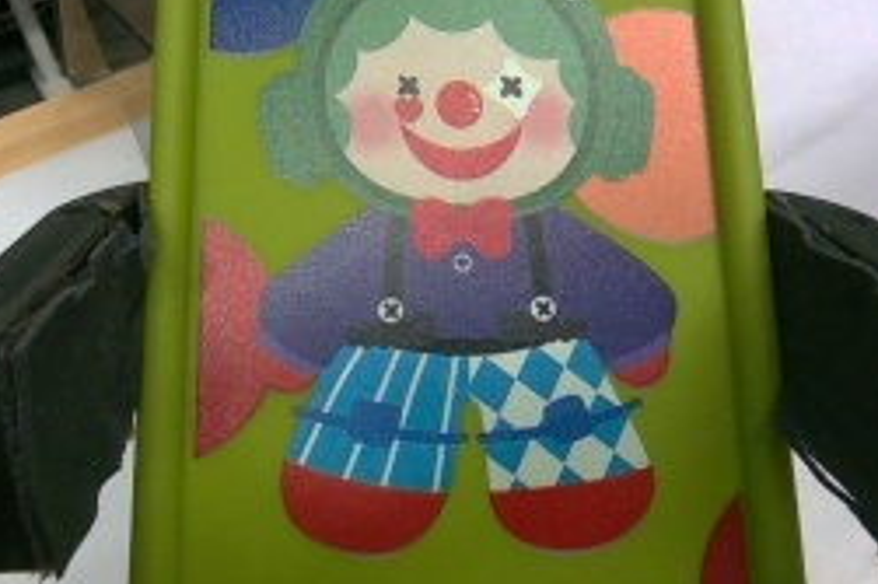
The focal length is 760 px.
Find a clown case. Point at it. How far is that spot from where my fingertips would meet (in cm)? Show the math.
Where the fingertips would meet: pixel (445, 257), depth ≈ 11.4 cm
Clown case: pixel (463, 208), depth ≈ 8.8 cm
Ahead = object depth − fingertip depth = 8.8 − 11.4 = -2.6 cm
Right of the fingertips ≈ 0.0 cm
Down from the fingertips ≈ -0.7 cm
Distance = √(ahead² + right² + down²) = √((-2.6)² + 0.0² + (-0.7)²) = 2.7 cm
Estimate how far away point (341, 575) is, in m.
0.080
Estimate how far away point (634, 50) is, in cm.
9.1
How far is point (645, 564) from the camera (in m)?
0.085
